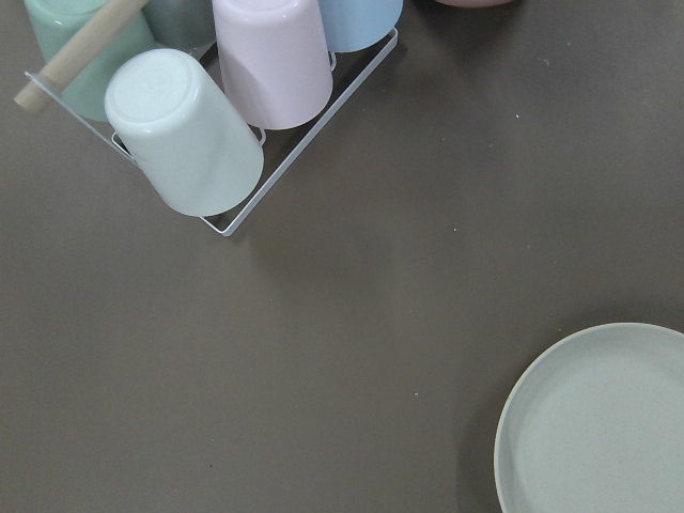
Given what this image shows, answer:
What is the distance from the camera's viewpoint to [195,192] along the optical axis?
0.300 meters

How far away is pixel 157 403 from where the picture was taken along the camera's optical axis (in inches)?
15.33

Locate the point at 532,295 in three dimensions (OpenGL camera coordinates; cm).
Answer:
(14.8, -2.8, -38.8)

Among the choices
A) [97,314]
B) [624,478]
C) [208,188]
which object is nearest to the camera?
[208,188]

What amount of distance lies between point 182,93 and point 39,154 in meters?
0.248

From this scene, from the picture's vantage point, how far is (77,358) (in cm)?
39.8

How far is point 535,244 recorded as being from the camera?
1.293ft

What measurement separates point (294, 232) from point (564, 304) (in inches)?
8.67

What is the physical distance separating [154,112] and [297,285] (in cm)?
18.4

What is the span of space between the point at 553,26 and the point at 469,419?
0.333 metres

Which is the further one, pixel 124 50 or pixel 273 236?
pixel 273 236

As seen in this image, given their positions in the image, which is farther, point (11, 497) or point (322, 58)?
point (11, 497)

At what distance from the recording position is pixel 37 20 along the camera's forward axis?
27.3cm

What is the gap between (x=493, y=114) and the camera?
0.412 metres

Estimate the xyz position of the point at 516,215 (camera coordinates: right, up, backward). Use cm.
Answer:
(13.9, 3.5, -39.8)

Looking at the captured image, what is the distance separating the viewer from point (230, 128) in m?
0.287

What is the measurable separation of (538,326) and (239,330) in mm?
233

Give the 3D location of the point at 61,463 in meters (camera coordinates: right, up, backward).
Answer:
(-0.219, -0.159, -0.386)

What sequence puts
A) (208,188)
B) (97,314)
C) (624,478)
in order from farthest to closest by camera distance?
(97,314)
(624,478)
(208,188)

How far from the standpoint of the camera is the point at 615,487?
0.361 meters

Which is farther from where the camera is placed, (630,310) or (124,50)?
(630,310)

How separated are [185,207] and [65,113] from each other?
0.207 meters

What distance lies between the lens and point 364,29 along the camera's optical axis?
0.325 meters
